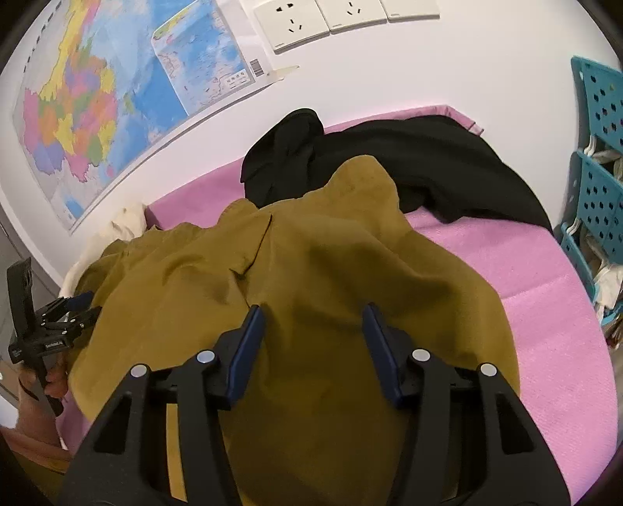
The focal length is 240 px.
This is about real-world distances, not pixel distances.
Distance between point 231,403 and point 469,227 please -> 176 millimeters.
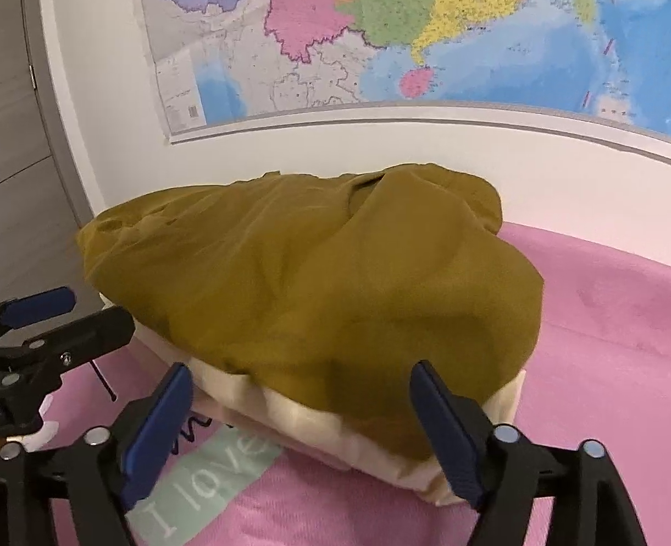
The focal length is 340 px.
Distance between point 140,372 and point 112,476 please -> 239 millimeters.
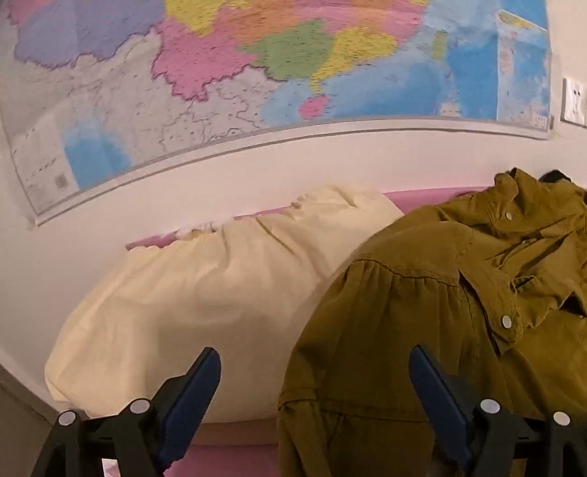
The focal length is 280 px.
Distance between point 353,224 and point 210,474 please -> 267 millimeters.
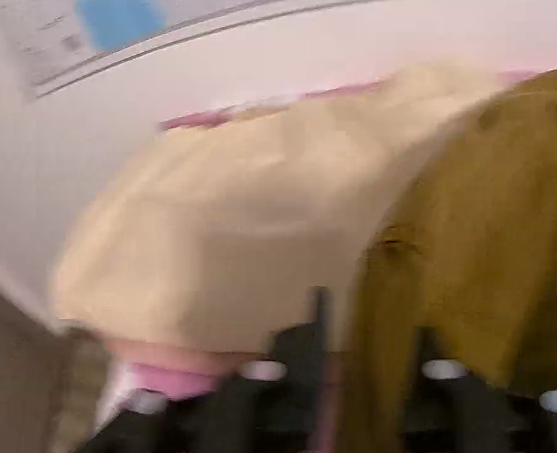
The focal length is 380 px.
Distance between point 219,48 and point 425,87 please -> 221 millimeters.
